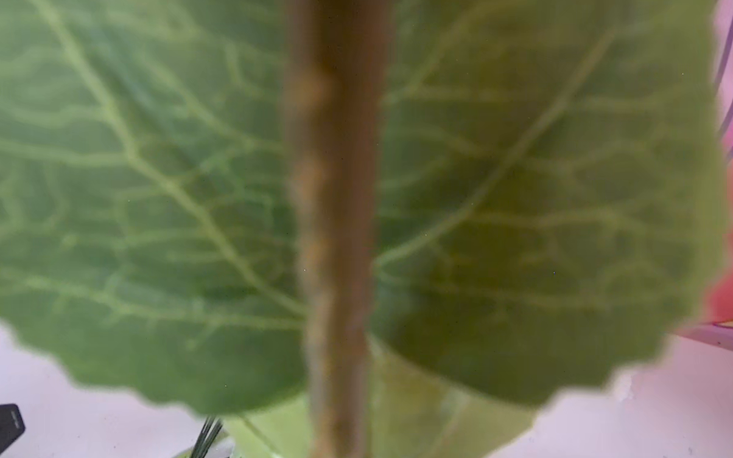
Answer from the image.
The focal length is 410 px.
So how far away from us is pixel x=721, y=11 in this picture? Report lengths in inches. 14.2 in.
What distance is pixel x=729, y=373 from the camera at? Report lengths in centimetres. Estimated at 45.1 cm.
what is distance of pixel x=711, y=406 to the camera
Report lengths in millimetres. The depth is 425 mm.
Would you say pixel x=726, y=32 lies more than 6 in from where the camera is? Yes.
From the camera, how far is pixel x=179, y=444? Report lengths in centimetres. 37.4 cm.
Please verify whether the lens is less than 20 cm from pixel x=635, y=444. No.
